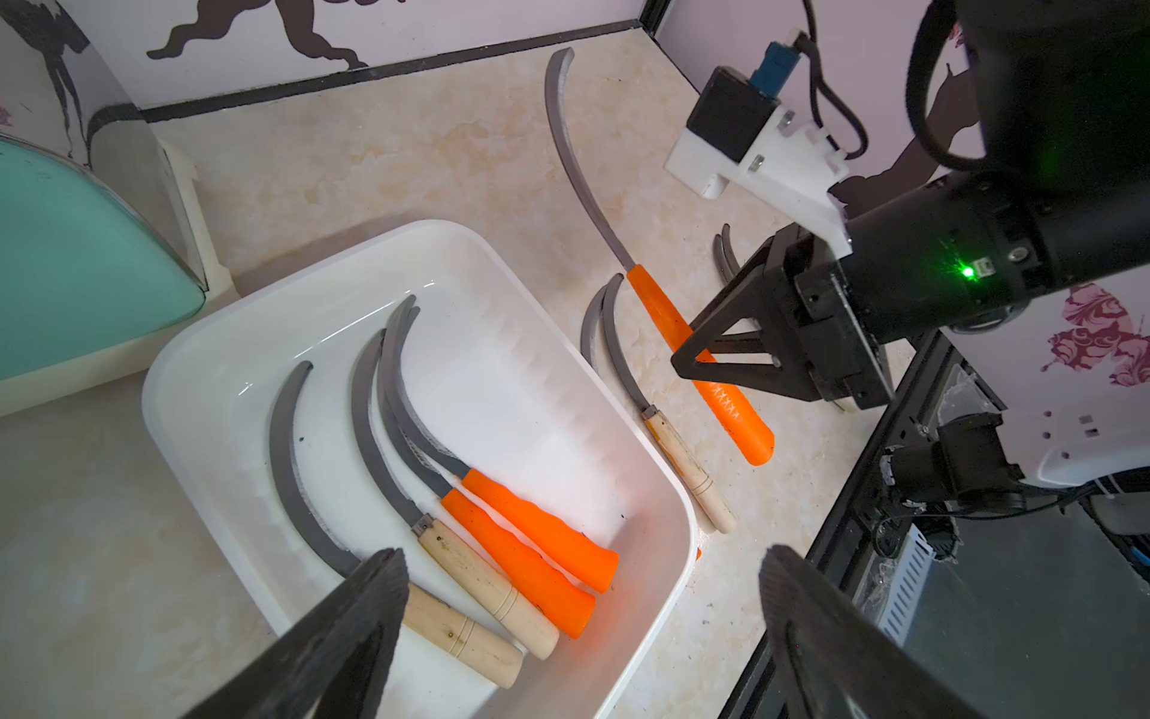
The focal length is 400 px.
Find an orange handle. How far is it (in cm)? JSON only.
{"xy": [560, 600], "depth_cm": 30.8}
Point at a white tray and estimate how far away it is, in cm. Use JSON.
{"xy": [509, 395], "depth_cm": 38.0}
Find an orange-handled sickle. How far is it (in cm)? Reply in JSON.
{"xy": [740, 420], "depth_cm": 24.9}
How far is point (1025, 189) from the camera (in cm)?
14.2
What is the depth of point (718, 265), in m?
0.557
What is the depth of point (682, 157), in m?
0.193
